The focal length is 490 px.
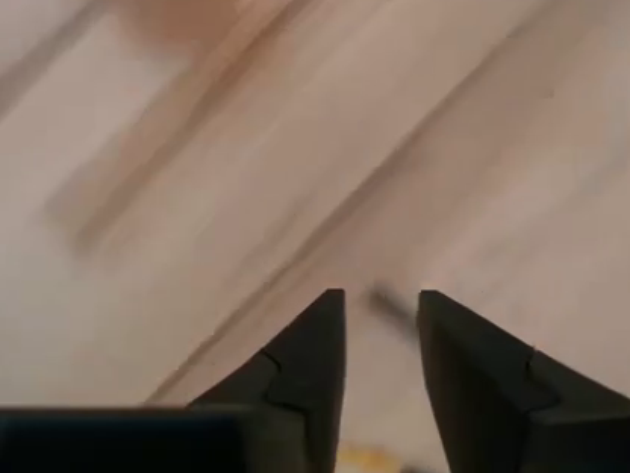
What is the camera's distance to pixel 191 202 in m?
0.209

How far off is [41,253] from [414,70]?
17.6cm

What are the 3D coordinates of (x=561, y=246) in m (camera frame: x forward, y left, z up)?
(0.196, -0.101, -0.004)

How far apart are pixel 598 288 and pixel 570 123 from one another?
0.229 ft

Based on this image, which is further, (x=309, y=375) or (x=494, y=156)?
(x=494, y=156)

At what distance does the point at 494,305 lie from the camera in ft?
0.643

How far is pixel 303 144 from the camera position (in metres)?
0.208

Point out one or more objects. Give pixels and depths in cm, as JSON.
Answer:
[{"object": "brush", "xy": [371, 460], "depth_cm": 19.4}]

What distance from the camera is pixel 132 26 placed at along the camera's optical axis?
0.219 meters

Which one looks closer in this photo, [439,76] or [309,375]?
[309,375]

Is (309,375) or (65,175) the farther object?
(65,175)

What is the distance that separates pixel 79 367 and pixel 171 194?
80mm

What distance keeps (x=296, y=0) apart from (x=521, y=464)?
0.677 feet

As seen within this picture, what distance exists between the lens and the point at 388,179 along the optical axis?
204 mm

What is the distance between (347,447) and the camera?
195mm

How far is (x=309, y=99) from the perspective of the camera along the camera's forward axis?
21.0cm

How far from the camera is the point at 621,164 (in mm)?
197

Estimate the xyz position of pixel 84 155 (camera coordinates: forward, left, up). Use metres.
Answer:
(0.215, 0.099, 0.035)
